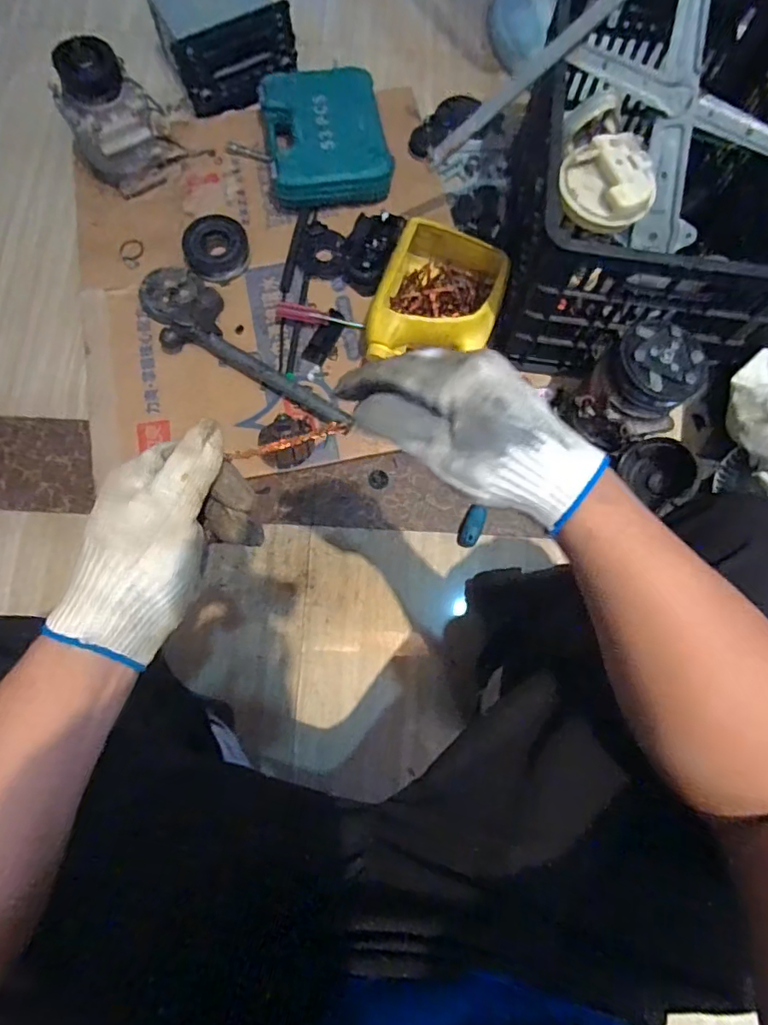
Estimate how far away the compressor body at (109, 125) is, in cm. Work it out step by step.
Edges: (52, 51), (159, 182)
Real size ≈ 27.5 cm
Size in the image = sqrt((159 - 52)^2 + (182 - 51)^2) = 169 px
Focal length ≈ 540 px
Distance from the camera = focal length * real size / size in the image = 540 * 27.5 / 169 = 87.9 cm
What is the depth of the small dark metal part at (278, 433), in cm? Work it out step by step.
Edges: (258, 443), (313, 444)
Real size ≈ 8.2 cm
Size in the image = sqrt((313 - 258)^2 + (444 - 443)^2) = 55 px
Distance from the camera = focal length * real size / size in the image = 540 * 8.2 / 55 = 80.5 cm
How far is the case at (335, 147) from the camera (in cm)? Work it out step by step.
Edges: (326, 69), (326, 208)
Real size ≈ 23.8 cm
Size in the image = 208 - 69 = 139 px
Distance from the camera = focal length * real size / size in the image = 540 * 23.8 / 139 = 92.5 cm
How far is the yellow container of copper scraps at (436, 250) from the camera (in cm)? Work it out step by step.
Edges: (377, 289), (506, 289)
Real size ≈ 19.9 cm
Size in the image = 506 - 377 = 129 px
Distance from the camera = focal length * real size / size in the image = 540 * 19.9 / 129 = 83.3 cm
